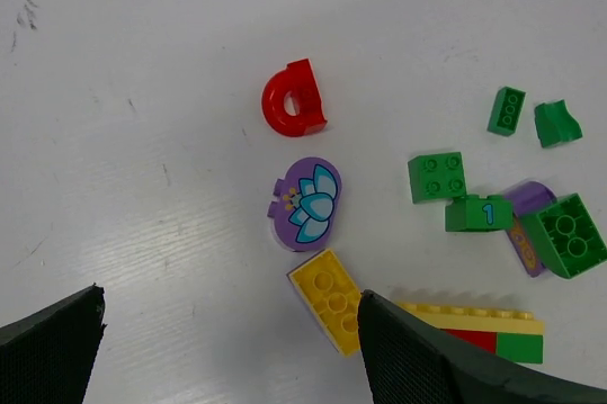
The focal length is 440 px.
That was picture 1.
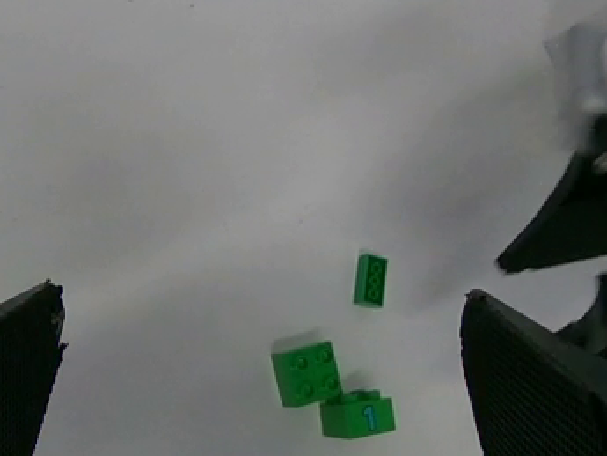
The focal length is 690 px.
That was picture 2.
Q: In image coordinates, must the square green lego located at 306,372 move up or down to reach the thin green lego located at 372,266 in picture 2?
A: Up
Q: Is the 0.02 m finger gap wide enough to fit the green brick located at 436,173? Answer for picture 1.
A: No
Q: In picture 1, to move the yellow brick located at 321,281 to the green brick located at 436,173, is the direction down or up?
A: Up
